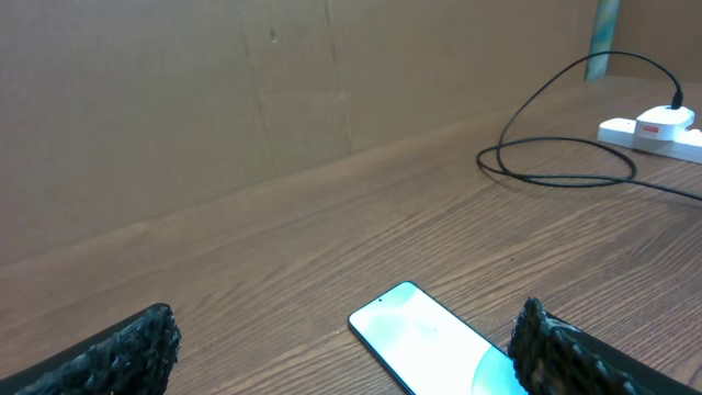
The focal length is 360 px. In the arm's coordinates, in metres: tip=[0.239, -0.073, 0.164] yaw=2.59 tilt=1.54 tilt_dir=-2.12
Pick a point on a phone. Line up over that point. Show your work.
Phone: at (442, 361)
Where the gripper would land: below the picture
Gap right in the picture ≈ 0.048 m
Gap up in the picture ≈ 0.109 m
Picture right, in the arm's axes = (cos(yaw), sin(yaw)) = (cos(2.59), sin(2.59)) = (-0.852, 0.524)
Picture up, in the arm's axes = (-sin(yaw), cos(yaw)) = (-0.524, -0.852)
Move = gap right · picture right + gap up · picture up = 0.048 · (-0.852, 0.524) + 0.109 · (-0.524, -0.852) = (-0.098, -0.068) m
New position = tip + move = (0.239, -0.073) + (-0.098, -0.068) = (0.141, -0.141) m
Distance to move = √((-0.098)² + (-0.068)²) = 0.119 m
Lined up to begin with (within 0.02 m)? 0.119 ≥ 0.02, so no
